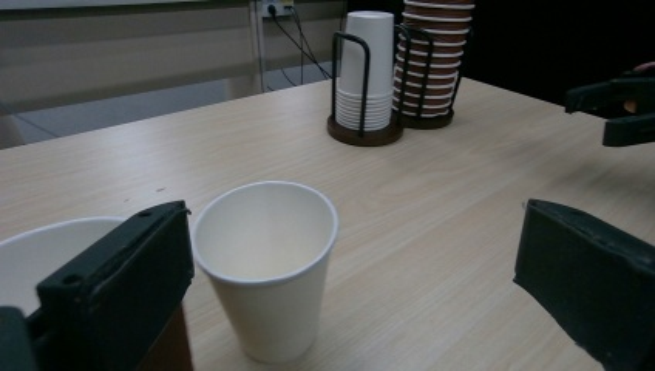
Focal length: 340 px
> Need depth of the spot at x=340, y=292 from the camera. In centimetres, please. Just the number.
24.3
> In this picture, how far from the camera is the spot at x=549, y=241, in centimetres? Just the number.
7.9
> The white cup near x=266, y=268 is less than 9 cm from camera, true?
No.
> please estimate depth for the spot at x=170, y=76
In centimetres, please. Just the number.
153.3
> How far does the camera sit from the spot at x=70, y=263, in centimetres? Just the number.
5.9
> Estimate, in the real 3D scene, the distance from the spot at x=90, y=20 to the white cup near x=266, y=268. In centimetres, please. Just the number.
154.7
